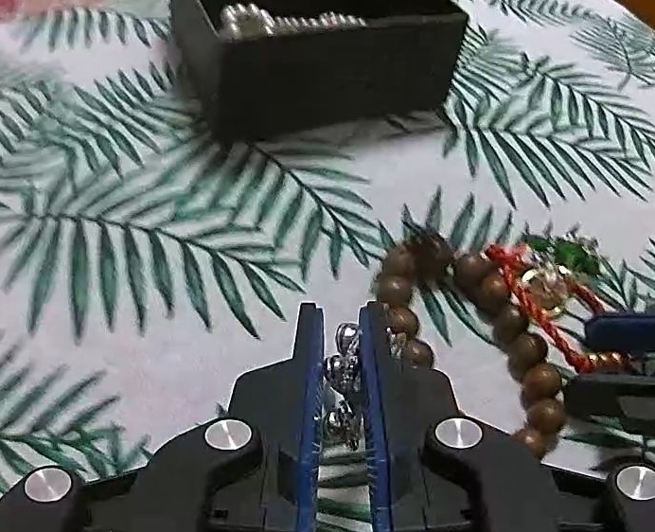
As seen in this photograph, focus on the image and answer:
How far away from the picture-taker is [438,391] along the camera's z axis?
0.095 metres

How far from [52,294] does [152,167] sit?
0.079 meters

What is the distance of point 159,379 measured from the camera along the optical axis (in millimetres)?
186

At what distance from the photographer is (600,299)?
0.227m

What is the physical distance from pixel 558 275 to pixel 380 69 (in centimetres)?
12.6

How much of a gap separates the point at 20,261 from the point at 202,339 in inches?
3.21

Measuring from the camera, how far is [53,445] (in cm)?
16.4

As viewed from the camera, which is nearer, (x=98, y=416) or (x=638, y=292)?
(x=98, y=416)

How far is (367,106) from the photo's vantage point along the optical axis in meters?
0.280

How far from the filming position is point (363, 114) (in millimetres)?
282

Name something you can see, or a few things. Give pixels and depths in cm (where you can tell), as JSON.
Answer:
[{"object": "black box", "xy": [316, 33], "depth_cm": 23.4}, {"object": "round table", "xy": [11, 194], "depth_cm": 22.9}, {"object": "silver hair comb", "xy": [345, 382]}]

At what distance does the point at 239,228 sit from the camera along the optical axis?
23.3 cm

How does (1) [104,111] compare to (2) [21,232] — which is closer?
(2) [21,232]

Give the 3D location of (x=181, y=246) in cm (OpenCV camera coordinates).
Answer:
(-5.7, -0.7, 22.3)

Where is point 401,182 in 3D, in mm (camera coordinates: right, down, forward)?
(34, -38, 262)

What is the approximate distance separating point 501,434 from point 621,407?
113 mm

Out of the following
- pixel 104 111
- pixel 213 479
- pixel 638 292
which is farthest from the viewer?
pixel 104 111

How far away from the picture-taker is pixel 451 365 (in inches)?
7.95
